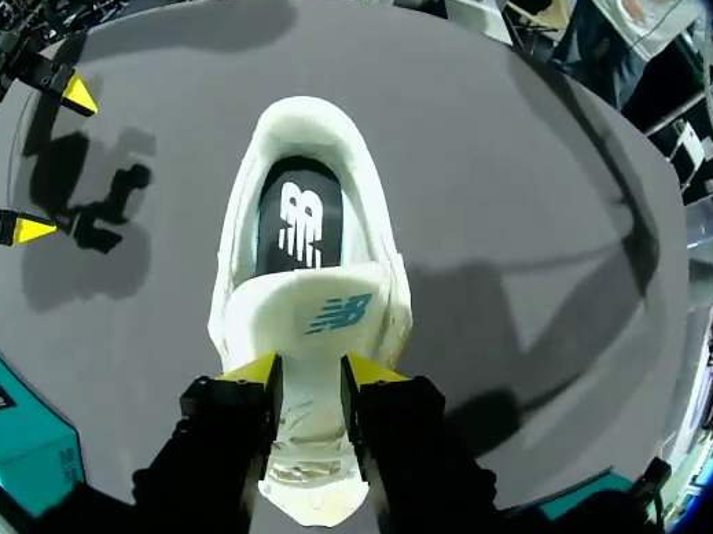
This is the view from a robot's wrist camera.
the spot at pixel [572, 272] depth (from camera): 0.26 m
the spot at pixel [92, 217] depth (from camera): 0.21 m
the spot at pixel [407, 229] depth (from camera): 0.24 m
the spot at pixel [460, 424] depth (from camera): 0.22 m
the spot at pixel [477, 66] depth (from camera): 0.27 m
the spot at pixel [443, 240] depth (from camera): 0.24 m
